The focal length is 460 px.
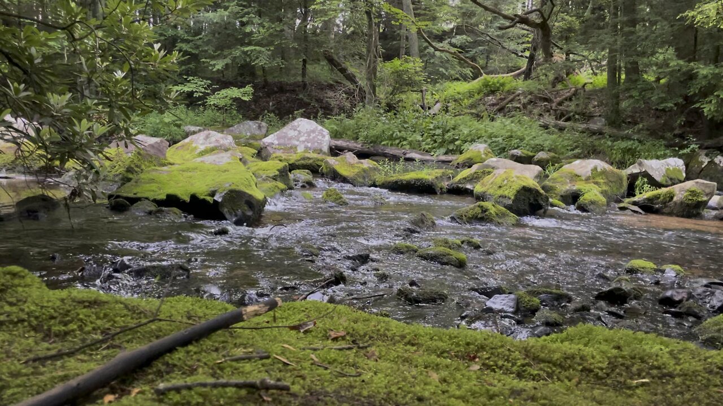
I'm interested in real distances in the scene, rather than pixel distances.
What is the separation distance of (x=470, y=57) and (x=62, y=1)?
31.3 metres

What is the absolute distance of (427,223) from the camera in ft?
28.0

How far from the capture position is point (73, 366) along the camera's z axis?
176cm

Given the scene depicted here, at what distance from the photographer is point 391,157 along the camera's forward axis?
17188mm

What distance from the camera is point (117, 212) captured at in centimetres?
818

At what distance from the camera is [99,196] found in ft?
15.0

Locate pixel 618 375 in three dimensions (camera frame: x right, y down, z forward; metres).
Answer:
(1.26, 0.85, 2.26)

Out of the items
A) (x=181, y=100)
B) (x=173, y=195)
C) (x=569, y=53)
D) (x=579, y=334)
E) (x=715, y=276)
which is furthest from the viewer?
(x=569, y=53)

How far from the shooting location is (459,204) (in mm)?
10875

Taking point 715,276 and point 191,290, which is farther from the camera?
point 715,276

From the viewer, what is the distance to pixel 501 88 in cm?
2212

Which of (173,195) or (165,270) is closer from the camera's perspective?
(165,270)

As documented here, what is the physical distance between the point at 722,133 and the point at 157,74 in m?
15.6

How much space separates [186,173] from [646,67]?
44.5ft

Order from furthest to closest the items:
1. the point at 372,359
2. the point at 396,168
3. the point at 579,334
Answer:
1. the point at 396,168
2. the point at 579,334
3. the point at 372,359

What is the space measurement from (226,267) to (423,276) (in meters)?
2.49

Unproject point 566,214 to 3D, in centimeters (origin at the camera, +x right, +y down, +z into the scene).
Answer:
(461, 26, 1034)

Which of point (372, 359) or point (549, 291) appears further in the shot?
point (549, 291)

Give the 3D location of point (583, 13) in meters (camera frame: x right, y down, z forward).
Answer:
(8.85, -7.57, 18.36)

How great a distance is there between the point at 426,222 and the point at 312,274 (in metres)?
3.41

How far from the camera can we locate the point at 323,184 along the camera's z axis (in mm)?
12625

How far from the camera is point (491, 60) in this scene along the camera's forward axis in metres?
31.4

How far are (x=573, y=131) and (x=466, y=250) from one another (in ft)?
38.3
